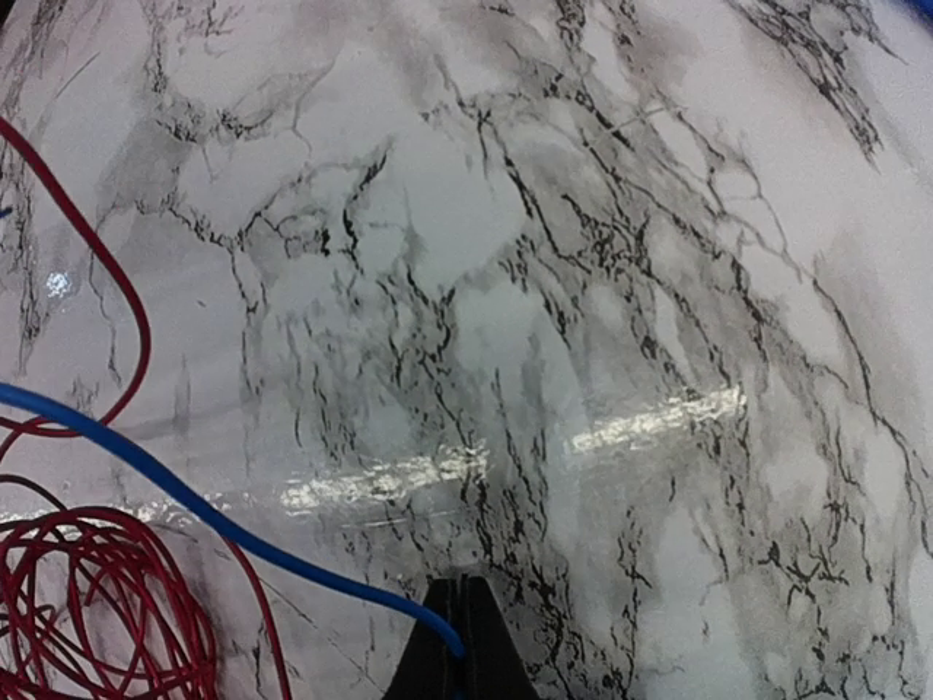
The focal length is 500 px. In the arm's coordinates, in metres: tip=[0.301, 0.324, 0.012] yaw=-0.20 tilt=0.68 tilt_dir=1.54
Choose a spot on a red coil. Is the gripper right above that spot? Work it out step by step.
Red coil: at (88, 605)
Going straight down, the gripper lands at: (461, 598)
Gap right in the picture ≈ -0.111 m
Gap up in the picture ≈ -0.020 m
Picture right, in the arm's axes = (cos(yaw), sin(yaw)) = (cos(-0.20), sin(-0.20)) = (0.980, -0.199)
Picture up, in the arm's axes = (-sin(yaw), cos(yaw)) = (0.199, 0.980)
Move = gap right × picture right + gap up × picture up = -0.111 × (0.980, -0.199) + (-0.020) × (0.199, 0.980) = (-0.113, 0.002) m
New position = tip + move = (0.301, 0.324) + (-0.113, 0.002) = (0.188, 0.326) m
Distance to move = √((-0.113)² + 0.002²) = 0.113 m
Lined up (within 0.02 m)? 0.113 ≥ 0.02, so no
